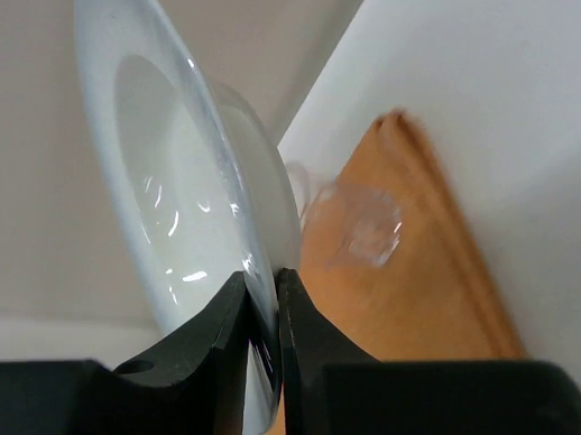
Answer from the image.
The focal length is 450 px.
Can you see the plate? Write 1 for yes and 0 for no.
1

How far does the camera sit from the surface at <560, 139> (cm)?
around 25.6 cm

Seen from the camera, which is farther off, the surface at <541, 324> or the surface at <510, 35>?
the surface at <510, 35>

